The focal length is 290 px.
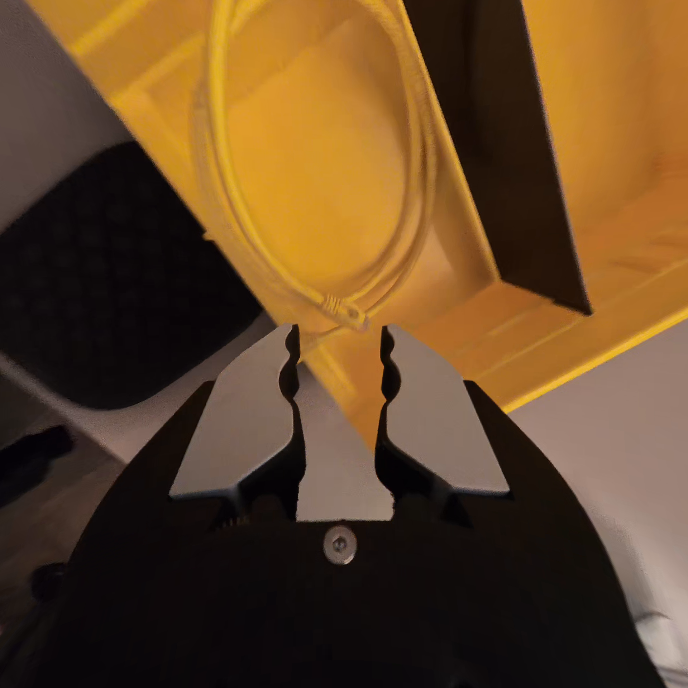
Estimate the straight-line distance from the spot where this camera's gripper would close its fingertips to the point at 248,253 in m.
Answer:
0.06

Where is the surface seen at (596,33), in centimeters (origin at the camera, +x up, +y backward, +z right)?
(18.4, -17.1, 14.9)

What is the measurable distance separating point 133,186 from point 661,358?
0.44 meters

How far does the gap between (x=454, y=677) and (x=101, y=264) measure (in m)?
0.23

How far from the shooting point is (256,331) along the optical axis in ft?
0.72

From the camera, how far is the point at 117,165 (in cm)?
15.8

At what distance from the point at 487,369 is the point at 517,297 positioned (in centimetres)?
6.6

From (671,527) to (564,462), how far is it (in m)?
0.29

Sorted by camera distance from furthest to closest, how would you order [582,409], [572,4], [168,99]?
1. [582,409]
2. [572,4]
3. [168,99]

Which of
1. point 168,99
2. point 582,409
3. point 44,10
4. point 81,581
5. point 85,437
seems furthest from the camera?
point 85,437

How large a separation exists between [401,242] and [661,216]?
16.0cm

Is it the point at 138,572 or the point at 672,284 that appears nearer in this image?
the point at 138,572

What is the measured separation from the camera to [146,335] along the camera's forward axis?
193mm

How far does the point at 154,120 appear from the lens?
0.414ft

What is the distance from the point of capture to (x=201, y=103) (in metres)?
0.13

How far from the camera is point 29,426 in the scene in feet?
1.13

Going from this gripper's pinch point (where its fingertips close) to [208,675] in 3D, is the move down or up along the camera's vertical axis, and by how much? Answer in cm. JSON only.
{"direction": "down", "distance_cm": 5.0}

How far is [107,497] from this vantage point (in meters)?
0.06

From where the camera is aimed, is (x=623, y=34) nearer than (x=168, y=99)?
No

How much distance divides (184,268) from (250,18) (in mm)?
123

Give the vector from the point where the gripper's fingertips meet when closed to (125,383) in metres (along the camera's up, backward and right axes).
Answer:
(-0.034, -0.058, -0.152)

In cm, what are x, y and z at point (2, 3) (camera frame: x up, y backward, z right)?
(16.8, -14.2, -16.8)

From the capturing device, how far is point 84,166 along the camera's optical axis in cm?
15.6

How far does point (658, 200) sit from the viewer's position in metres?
0.19

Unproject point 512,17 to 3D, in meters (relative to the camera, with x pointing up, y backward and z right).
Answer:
(0.121, -0.107, 0.062)

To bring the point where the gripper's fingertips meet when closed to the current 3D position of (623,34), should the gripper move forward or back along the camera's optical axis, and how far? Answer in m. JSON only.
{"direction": "forward", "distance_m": 0.027}

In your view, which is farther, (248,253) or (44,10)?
(248,253)
